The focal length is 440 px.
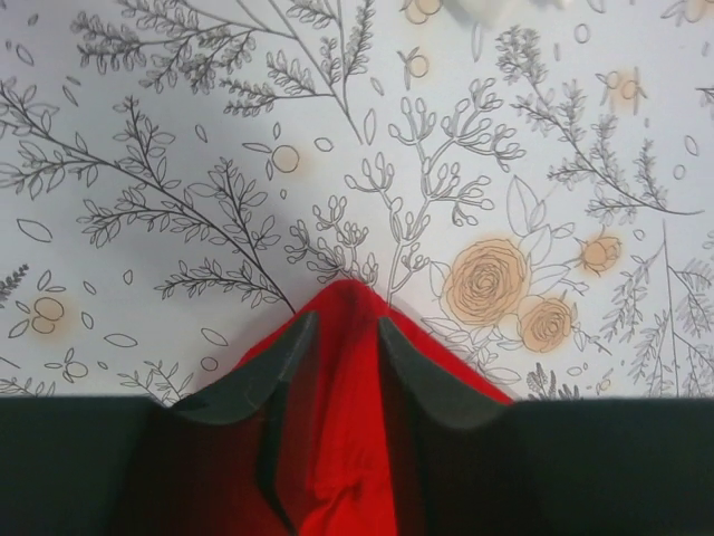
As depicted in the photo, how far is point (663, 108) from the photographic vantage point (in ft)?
0.575

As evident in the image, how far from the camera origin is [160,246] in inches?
5.78

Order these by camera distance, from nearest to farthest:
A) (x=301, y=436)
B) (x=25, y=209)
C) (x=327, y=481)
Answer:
(x=301, y=436), (x=25, y=209), (x=327, y=481)

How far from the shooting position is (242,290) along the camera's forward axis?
15.9cm

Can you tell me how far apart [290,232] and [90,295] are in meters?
0.071

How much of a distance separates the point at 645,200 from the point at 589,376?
8.8 cm

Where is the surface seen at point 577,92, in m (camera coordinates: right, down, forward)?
(0.087, -0.068, 0.164)

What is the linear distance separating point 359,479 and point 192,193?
0.435 feet

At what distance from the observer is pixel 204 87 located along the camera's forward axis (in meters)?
0.134

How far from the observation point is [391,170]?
0.157 metres

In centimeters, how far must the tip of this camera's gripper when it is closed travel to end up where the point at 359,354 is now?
3.1

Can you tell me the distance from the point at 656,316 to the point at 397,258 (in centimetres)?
14.3

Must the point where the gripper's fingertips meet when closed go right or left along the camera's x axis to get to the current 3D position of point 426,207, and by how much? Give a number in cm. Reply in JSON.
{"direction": "right", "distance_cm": 3.1}

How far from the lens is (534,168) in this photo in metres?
0.170

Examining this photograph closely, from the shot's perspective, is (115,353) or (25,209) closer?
(25,209)

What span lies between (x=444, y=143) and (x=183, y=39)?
92mm

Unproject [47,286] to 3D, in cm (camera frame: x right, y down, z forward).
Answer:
(-9.9, 0.5, 14.2)

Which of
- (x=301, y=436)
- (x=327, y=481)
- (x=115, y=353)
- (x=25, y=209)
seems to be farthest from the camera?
(x=327, y=481)

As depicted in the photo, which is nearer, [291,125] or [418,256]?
[291,125]

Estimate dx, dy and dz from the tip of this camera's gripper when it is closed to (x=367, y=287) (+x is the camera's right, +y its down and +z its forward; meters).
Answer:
(0.009, -0.012, 0.020)

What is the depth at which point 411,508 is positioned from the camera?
2.86 inches

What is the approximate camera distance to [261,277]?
15.9 centimetres

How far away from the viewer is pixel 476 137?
0.526 ft

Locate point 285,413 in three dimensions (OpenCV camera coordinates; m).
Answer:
(-0.012, 0.026, 0.082)

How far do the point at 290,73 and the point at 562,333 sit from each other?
162 mm

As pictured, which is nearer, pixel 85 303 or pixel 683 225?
pixel 85 303

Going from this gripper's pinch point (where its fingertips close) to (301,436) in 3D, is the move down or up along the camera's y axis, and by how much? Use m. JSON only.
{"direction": "down", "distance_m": 0.022}
